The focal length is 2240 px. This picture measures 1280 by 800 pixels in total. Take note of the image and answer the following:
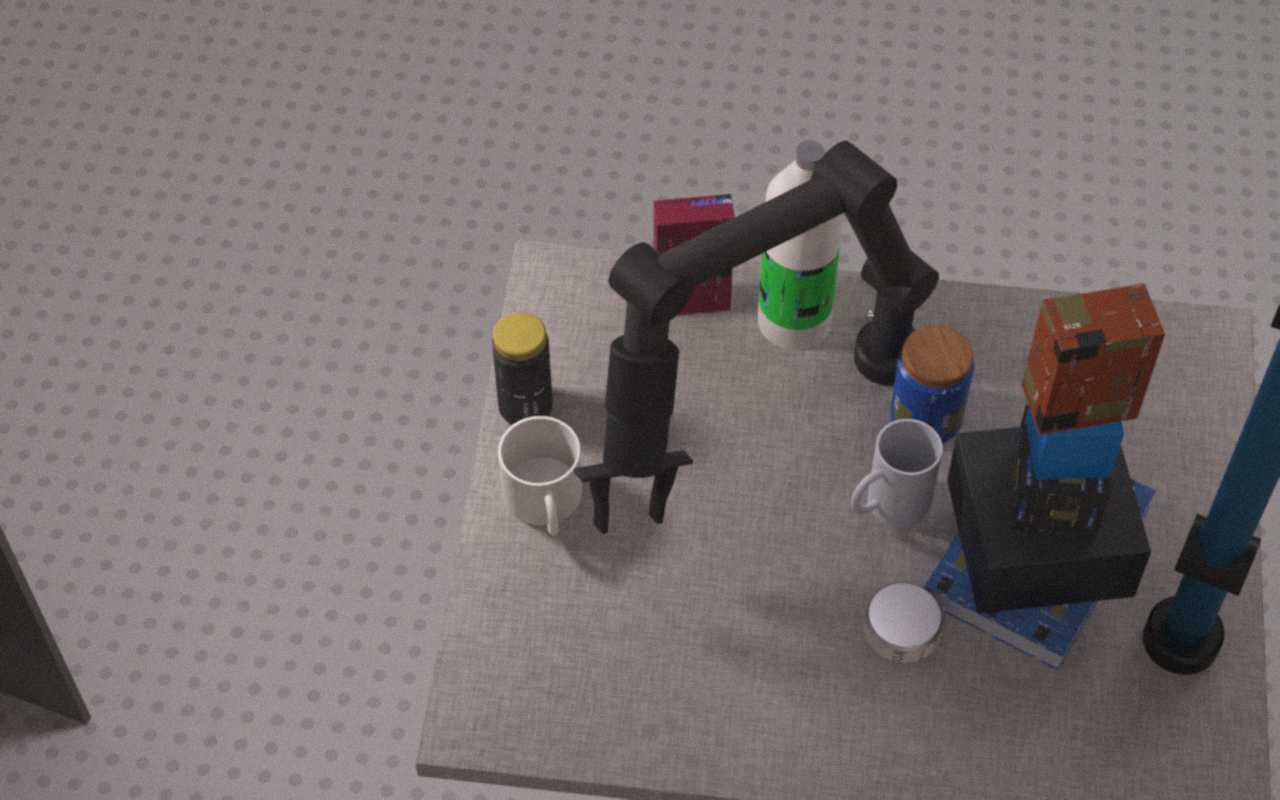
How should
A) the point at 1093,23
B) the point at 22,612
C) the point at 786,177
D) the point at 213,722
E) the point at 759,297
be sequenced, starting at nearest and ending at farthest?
the point at 786,177 → the point at 759,297 → the point at 22,612 → the point at 213,722 → the point at 1093,23

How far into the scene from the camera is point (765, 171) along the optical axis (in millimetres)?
3949

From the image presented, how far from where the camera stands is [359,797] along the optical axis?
3.29 meters

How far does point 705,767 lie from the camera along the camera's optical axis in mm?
2349

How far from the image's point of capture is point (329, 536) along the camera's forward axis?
353.9 centimetres

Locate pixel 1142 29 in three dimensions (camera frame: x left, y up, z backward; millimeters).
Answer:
(-929, 685, -4135)

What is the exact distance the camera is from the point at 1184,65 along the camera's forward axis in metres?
4.08

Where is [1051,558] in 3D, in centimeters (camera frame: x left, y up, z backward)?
(-43.0, -16.6, -233.7)

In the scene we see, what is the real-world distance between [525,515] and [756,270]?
44.5 centimetres

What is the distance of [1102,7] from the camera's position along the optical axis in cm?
416.6

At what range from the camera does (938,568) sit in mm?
2443

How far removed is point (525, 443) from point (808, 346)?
367 mm

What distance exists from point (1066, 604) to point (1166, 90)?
6.158ft

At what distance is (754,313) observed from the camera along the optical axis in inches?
105.31

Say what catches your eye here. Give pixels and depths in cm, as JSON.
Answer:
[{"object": "box", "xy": [1033, 555], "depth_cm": 233.9}, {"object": "jar", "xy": [522, 367], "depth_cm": 247.8}]

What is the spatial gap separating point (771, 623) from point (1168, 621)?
0.42 meters

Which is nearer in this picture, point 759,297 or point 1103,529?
point 1103,529

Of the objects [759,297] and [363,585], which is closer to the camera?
[759,297]
